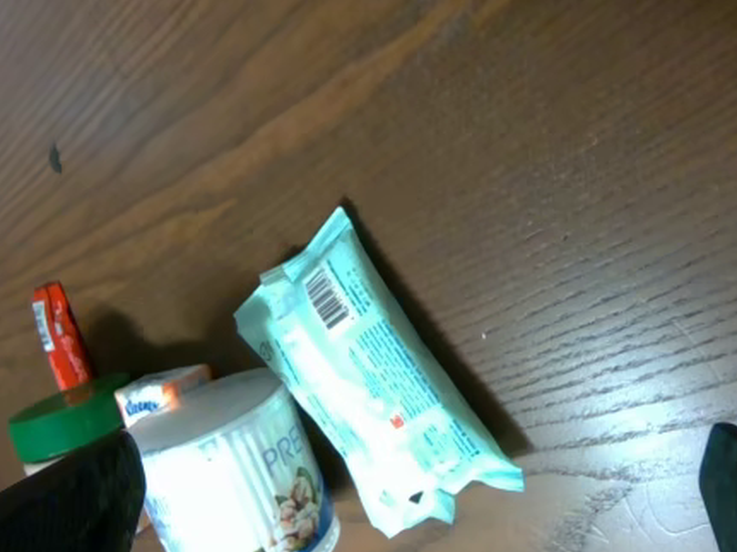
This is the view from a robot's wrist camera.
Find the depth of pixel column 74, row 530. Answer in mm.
Roughly 79 mm from the viewpoint.
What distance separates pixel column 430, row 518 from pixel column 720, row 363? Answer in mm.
Around 151 mm, point to point.
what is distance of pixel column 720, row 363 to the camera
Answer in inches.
The depth is 7.0 in.
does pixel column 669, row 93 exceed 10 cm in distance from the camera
Yes
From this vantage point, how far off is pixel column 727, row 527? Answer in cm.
8.5 cm, roughly.
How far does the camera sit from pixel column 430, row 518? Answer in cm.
Pixel column 430, row 518 sits about 26.4 cm away.
